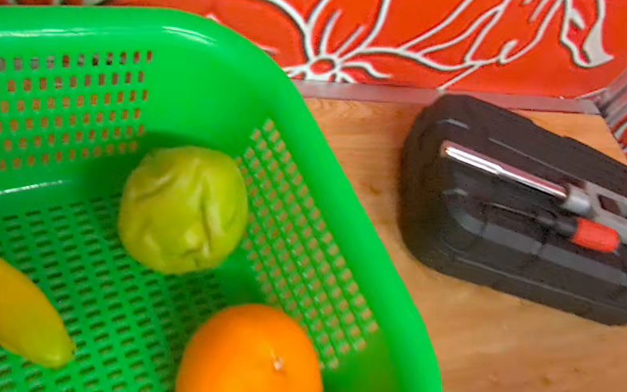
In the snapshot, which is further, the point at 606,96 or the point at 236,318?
the point at 606,96

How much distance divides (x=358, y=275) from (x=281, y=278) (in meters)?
0.06

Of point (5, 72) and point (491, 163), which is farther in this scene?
point (491, 163)

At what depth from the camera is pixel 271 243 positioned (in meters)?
0.32

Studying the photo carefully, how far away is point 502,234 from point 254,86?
0.20 m

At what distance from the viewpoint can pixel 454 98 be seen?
1.441ft

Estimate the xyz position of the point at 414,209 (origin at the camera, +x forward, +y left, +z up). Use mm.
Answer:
(408, -78, -10)

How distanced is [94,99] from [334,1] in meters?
0.22

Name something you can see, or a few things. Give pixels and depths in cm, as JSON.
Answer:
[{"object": "green basket", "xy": [45, 33], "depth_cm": 26.6}]

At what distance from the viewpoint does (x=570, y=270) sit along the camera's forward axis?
399mm

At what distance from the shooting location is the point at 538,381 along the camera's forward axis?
0.41 metres

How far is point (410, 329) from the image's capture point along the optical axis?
26.1 cm

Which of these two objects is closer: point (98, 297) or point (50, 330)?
point (50, 330)

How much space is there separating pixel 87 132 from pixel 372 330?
0.19 metres

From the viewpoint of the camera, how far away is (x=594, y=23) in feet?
1.93

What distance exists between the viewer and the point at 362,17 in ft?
1.53

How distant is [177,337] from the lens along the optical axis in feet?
1.00

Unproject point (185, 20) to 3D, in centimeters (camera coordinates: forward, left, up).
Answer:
(30.7, 7.1, 9.1)
